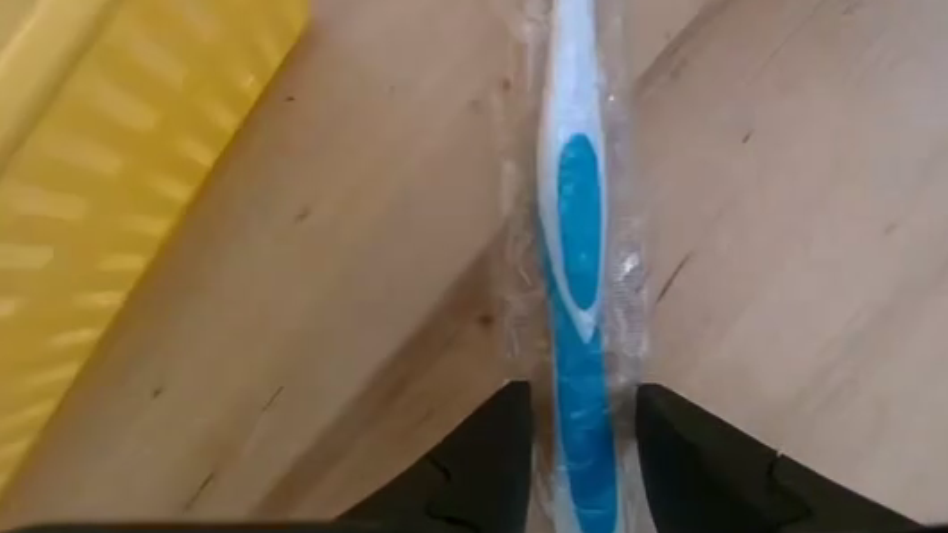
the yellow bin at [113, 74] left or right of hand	Left.
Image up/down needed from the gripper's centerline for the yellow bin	Up.
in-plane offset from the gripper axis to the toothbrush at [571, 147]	0.4 cm left; 4.8 cm up.
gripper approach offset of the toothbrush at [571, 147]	1.0 cm.
